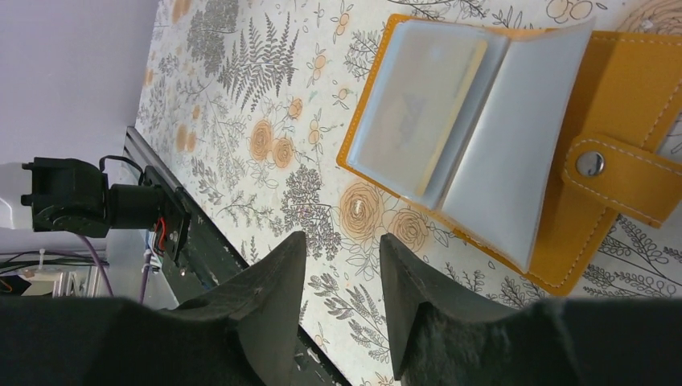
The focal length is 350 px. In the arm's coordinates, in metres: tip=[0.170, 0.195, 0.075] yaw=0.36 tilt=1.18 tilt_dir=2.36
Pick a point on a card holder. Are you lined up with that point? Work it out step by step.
Card holder: pixel (630, 66)
Spot straight below the gripper: (431, 239)
Error right in the image ≈ 0.096 m
Error up in the image ≈ 0.063 m
Image right, in the arm's axes = (cos(yaw), sin(yaw)) = (cos(0.36), sin(0.36)) = (0.936, 0.352)
Image up, in the arm's axes = (-sin(yaw), cos(yaw)) = (-0.352, 0.936)
Move = error right * image right + error up * image up = 0.096 * (0.936, 0.352) + 0.063 * (-0.352, 0.936) = (0.068, 0.093) m
New position = tip + move = (0.170, 0.195) + (0.068, 0.093) = (0.238, 0.288) m
Distance to move = sqrt(0.068^2 + 0.093^2) = 0.115 m
Lined up (within 0.02 m)? 0.115 >= 0.02, so no
